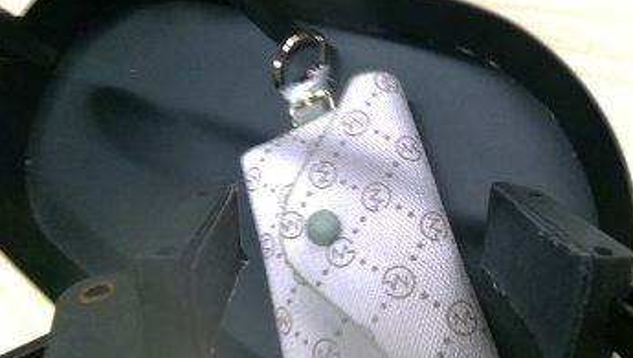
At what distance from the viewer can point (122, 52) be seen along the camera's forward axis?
0.726ft

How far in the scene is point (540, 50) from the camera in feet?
0.330

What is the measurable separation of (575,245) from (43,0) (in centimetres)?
26.2

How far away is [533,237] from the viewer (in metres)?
0.078

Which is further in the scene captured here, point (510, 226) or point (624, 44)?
point (624, 44)

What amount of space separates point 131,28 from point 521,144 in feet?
0.679

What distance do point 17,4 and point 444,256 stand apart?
33.8cm

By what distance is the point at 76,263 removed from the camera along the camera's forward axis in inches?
7.84

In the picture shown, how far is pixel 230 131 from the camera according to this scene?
17.5 cm

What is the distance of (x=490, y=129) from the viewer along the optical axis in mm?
127

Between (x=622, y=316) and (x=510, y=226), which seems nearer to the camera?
(x=622, y=316)

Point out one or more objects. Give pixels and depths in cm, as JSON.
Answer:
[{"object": "pale grey patterned key pouch", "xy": [371, 285], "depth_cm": 10.8}, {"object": "black oval tray", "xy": [57, 136], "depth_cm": 22.9}]

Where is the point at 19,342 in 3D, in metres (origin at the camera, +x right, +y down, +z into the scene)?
(-0.151, 0.083, 0.203)

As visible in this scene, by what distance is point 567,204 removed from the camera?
0.113 metres

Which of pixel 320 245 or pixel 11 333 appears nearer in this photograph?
pixel 320 245

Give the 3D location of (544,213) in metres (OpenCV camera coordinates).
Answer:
(0.047, 0.007, 0.080)

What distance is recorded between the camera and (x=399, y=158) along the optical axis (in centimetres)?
11.8

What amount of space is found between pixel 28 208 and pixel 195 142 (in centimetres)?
11.4
